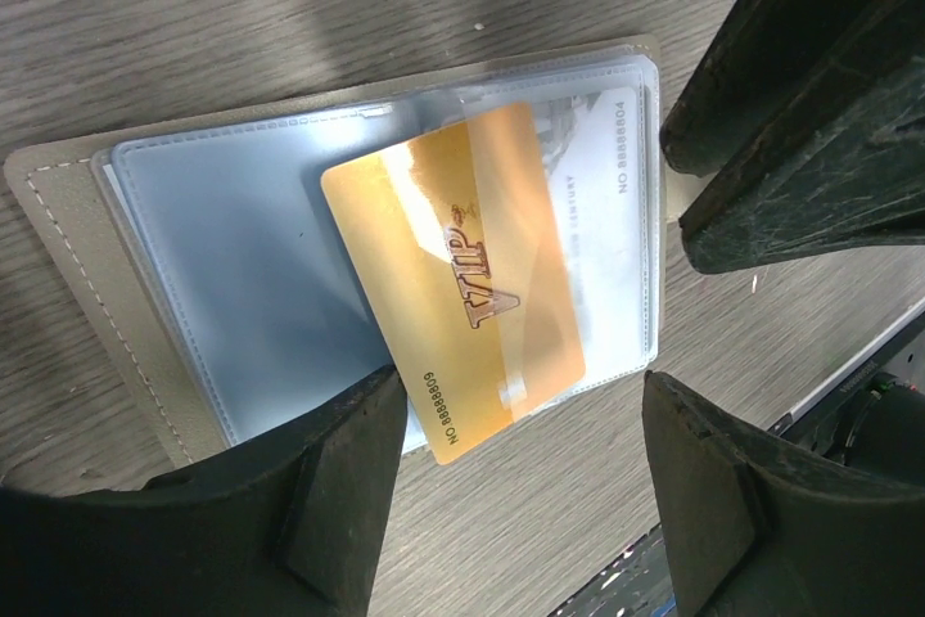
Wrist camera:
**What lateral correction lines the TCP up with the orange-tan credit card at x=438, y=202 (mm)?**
Approximately 19 mm to the left.

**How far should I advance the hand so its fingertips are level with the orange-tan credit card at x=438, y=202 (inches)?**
Roughly 0.7 in.

